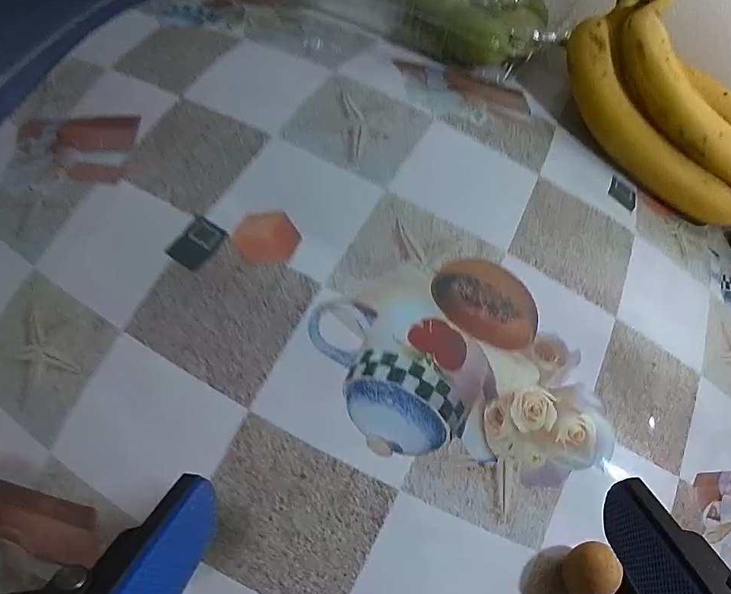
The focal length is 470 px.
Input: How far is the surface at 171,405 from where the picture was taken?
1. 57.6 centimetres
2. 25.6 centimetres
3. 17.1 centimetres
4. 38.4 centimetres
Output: 3
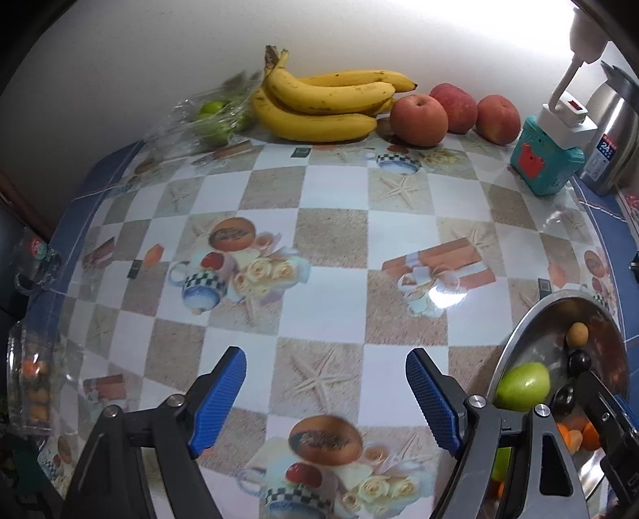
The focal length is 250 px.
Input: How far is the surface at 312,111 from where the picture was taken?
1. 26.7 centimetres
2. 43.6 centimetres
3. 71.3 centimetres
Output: 1
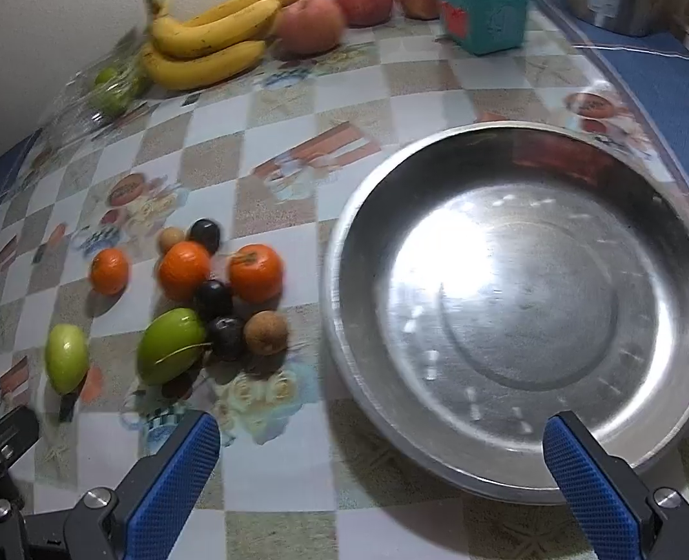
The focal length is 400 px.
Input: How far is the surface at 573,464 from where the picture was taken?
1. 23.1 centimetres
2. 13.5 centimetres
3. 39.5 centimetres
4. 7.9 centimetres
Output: 4
